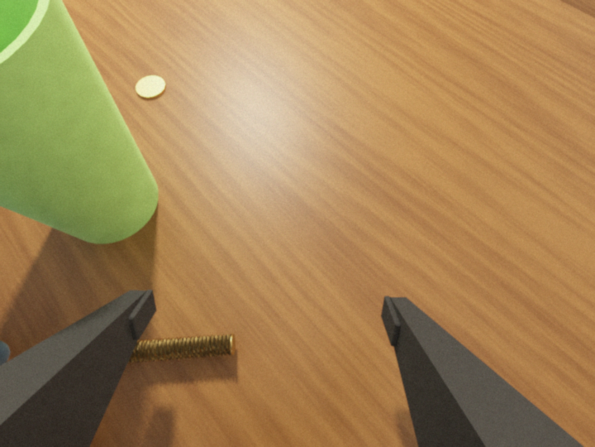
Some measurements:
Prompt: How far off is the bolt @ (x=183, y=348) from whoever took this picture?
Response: 14.7 centimetres.

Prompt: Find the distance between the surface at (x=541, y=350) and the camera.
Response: 15.8 centimetres.

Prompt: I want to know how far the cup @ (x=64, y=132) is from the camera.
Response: 10.8 centimetres.

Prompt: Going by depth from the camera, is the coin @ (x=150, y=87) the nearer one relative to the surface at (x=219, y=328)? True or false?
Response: False.

